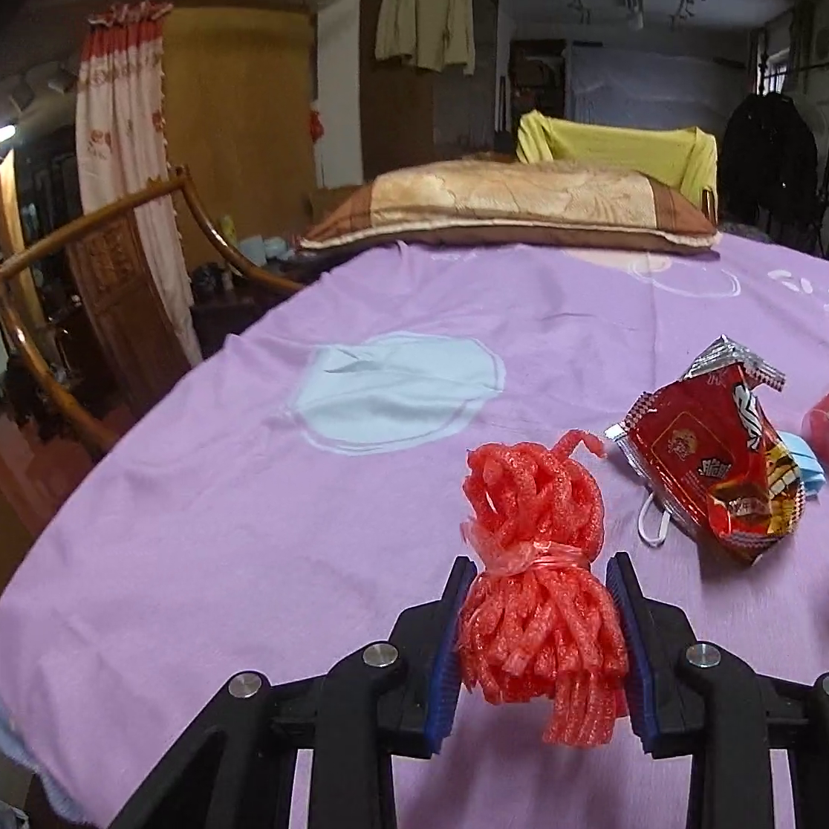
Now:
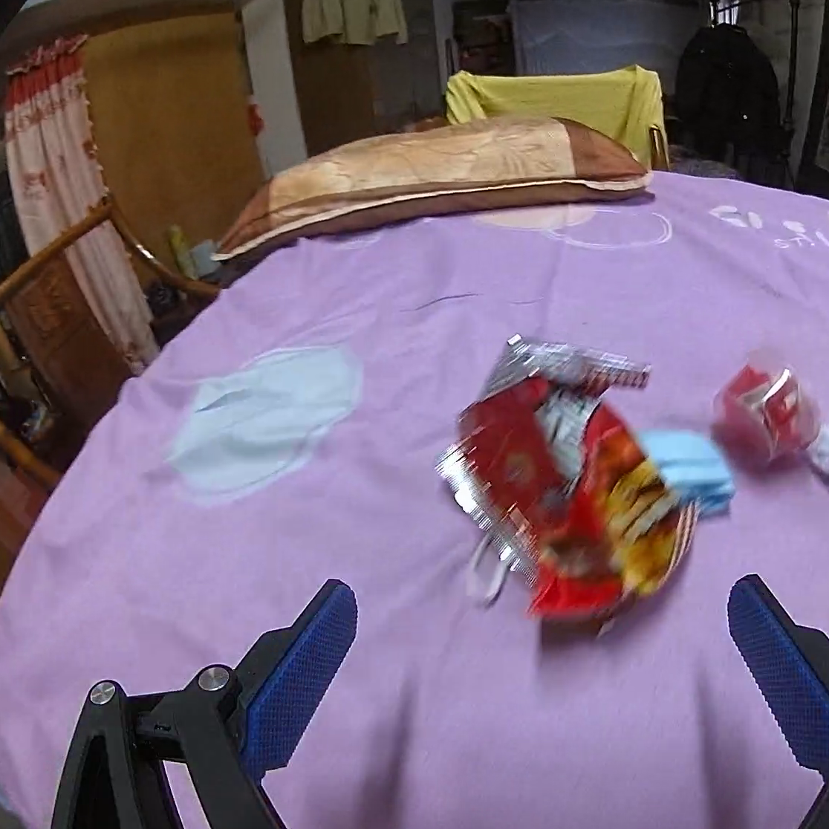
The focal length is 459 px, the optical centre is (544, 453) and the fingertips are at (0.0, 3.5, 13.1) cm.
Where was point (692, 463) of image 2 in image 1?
[799, 454]
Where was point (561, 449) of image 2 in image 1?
[747, 417]
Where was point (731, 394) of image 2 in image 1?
[821, 411]
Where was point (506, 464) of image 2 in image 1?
[671, 440]
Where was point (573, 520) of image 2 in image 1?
[751, 470]
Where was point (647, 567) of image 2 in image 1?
[779, 520]
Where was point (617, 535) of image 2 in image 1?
[768, 490]
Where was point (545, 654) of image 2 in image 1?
[706, 584]
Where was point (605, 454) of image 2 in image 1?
[766, 428]
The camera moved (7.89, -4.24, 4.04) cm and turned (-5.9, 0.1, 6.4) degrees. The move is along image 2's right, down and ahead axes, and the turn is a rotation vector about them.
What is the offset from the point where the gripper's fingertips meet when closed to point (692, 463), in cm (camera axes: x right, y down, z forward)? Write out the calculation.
Same point in image 1: (799, 454)
Lens distortion: too large to triangulate
Estimated depth ~ 18.9 cm
Right of the camera ~ 6.4 cm
Down from the camera ~ 0.4 cm
Offset = (right, down, depth) - fingertips = (6.4, 0.4, 18.9) - (0.0, 3.5, 13.1) = (6.4, -3.1, 5.8) cm
Would the fingertips close on that exact spot? no
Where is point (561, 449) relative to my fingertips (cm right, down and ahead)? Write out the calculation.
Same point in image 1: (747, 417)
Lens distortion: too large to triangulate
Estimated depth ~ 13.8 cm
Right of the camera = (x - centre x) * depth / focal length = (561 - 544) * 13.8 / 459 = 0.5 cm
Down from the camera = (y - centre y) * depth / focal length = (449 - 453) * 13.8 / 459 = -0.1 cm
Offset = (right, down, depth) - fingertips = (0.5, -0.1, 13.8) - (0.0, 3.5, 13.1) = (0.5, -3.6, 0.7) cm
Would the fingertips close on that exact spot? no
